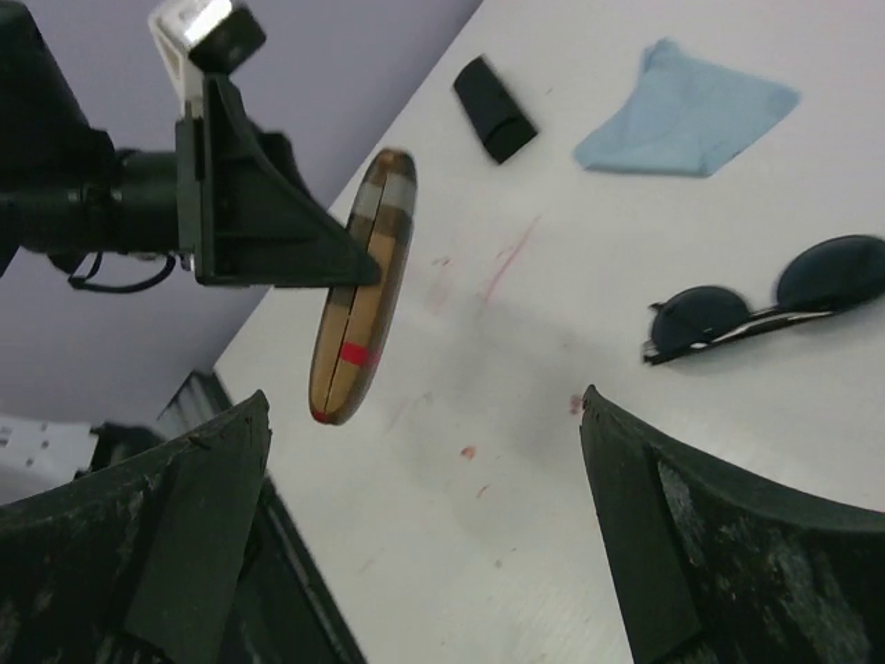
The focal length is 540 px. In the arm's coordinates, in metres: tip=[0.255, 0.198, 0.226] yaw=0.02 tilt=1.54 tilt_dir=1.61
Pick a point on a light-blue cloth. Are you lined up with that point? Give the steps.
Light-blue cloth: pixel (693, 114)
Going straight down, the gripper lands at: (675, 571)
Error right in the picture ≈ 0.106 m
Error up in the picture ≈ 0.320 m
Picture right, in the arm's axes = (cos(yaw), sin(yaw)) = (cos(0.02), sin(0.02)) = (1.000, 0.020)
Picture up, in the arm's axes = (-sin(yaw), cos(yaw)) = (-0.020, 1.000)
Move = error right * picture right + error up * picture up = 0.106 * (1.000, 0.020) + 0.320 * (-0.020, 1.000) = (0.100, 0.322) m
New position = tip + move = (0.255, 0.198) + (0.100, 0.322) = (0.355, 0.520) m
Distance to move = sqrt(0.100^2 + 0.322^2) = 0.337 m
Lined up (within 0.02 m)? 0.337 >= 0.02, so no
